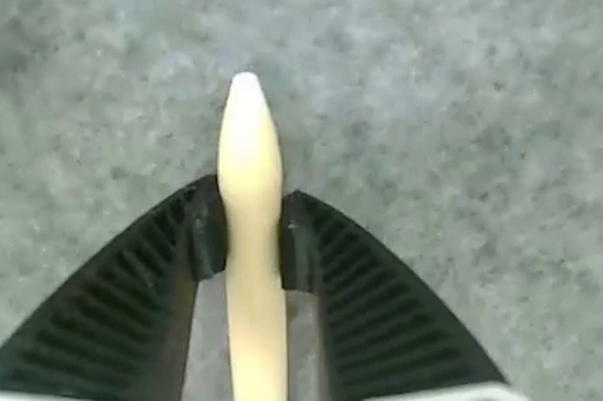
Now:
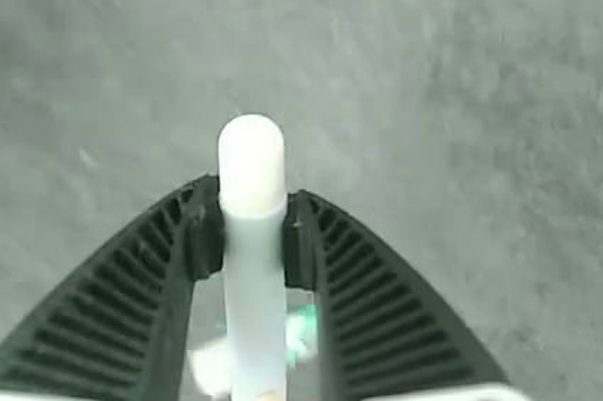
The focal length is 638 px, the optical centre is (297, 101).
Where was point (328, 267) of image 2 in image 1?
on the gripper
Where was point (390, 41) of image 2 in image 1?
[585, 353]
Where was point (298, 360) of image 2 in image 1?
out of view
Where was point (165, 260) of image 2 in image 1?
on the gripper
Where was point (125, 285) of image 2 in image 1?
on the gripper
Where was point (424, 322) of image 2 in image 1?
on the gripper
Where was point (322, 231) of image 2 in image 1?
on the gripper
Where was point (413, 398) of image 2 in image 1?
on the gripper
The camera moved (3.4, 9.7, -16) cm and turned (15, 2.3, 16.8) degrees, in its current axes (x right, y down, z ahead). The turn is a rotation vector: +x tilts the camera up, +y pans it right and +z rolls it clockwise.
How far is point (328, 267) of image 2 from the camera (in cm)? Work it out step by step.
Same point in image 1: it moves with the camera, so can't triangulate
Depth ≈ 10.8 cm
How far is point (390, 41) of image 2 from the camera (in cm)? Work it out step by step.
Same point in image 1: (585, 353)
Lens distortion: small
Without the rotation = (585, 353) rotated by (-15, -2.3, -16.8) degrees = (683, 454)
Parallax in y = 454 - 41 = 413 px
Pixels from centre = 454 - 101 = 353 px
Depth = (focal length × move down - pixels from centre × move ahead) / parallax = (638 × 9.7 - 353 × (-16)) / 413 = (6188.6 - (-5648)) / 413 = 11836.6 / 413 = 28.7 cm
